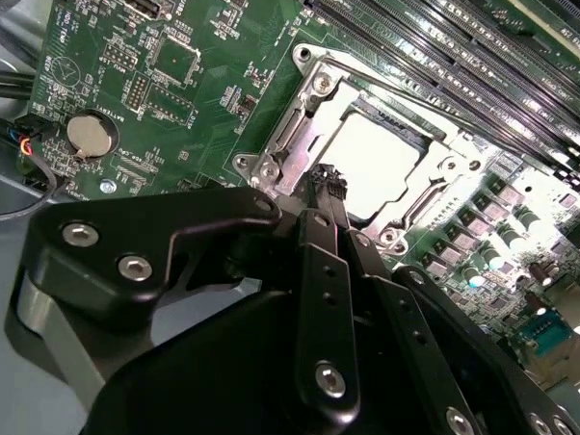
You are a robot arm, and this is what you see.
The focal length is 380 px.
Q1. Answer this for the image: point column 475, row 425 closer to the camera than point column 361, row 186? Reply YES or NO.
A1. YES

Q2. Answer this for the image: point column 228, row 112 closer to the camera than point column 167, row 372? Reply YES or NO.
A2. NO

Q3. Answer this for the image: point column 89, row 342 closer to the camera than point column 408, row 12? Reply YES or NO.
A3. YES

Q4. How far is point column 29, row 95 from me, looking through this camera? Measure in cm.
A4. 17.9 cm

